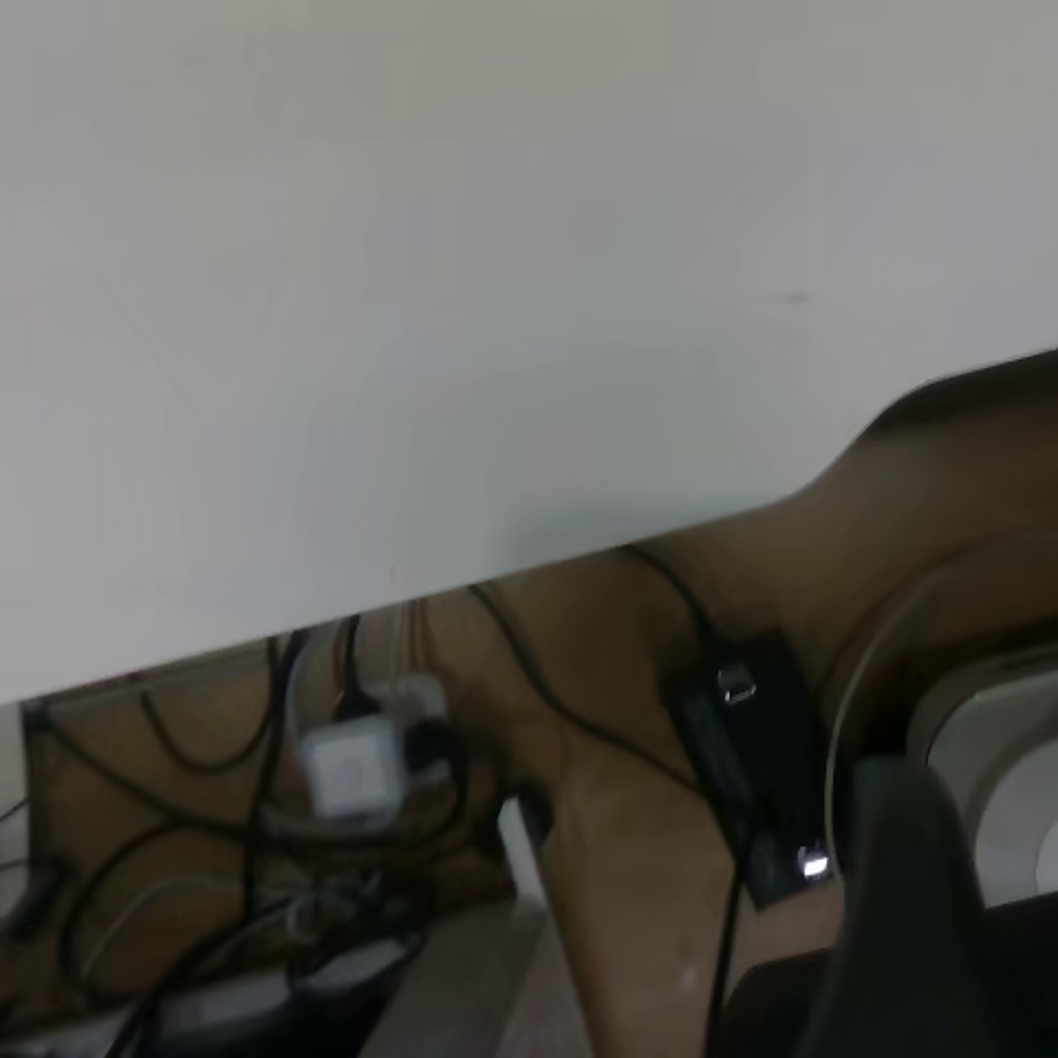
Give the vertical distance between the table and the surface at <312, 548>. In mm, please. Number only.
0
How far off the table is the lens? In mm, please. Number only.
435
